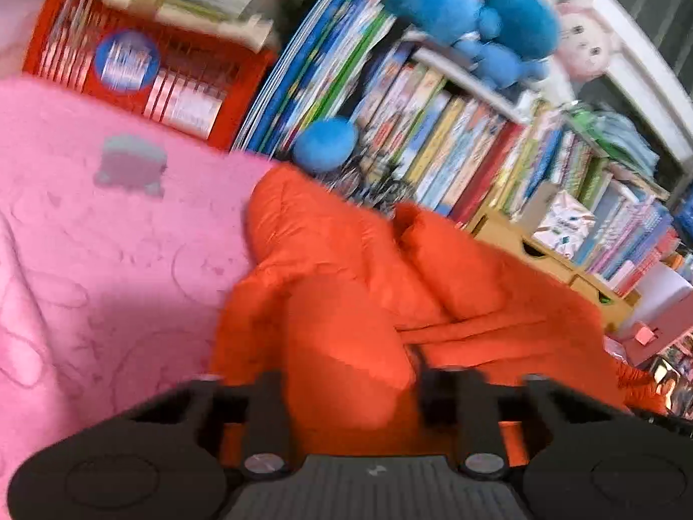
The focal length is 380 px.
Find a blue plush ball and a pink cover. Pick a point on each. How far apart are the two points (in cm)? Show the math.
Blue plush ball: pixel (322, 147), depth ~ 42.5 cm
Pink cover: pixel (102, 290), depth ~ 15.7 cm
Gap in the image plane ~ 17.0 cm
Depth gap = 42.5 - 15.7 = 26.8 cm
Distance = sqrt(gap in the image plane**2 + depth gap**2) = sqrt(17.0**2 + 26.8**2) = 31.7 cm
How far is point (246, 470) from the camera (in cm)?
5.7
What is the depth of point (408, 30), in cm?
41.0
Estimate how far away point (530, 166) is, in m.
0.596
